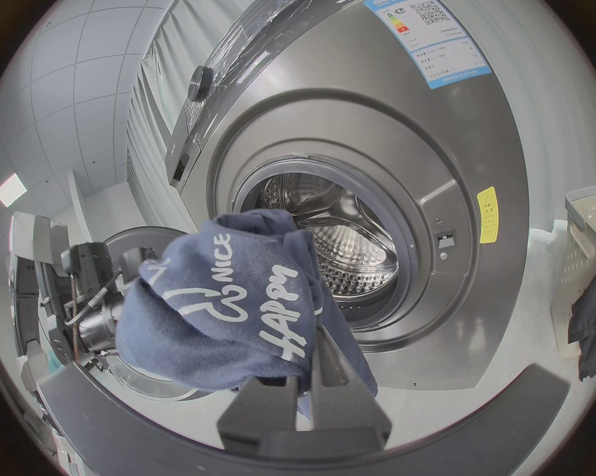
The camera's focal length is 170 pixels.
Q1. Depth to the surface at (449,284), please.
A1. 0.147 m

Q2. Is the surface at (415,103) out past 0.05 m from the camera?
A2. yes

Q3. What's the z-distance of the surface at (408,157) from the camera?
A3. 0.120 m

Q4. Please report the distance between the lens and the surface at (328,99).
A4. 0.126 m

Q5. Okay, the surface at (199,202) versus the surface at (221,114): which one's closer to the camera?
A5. the surface at (221,114)

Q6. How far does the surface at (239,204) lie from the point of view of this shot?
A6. 0.266 m

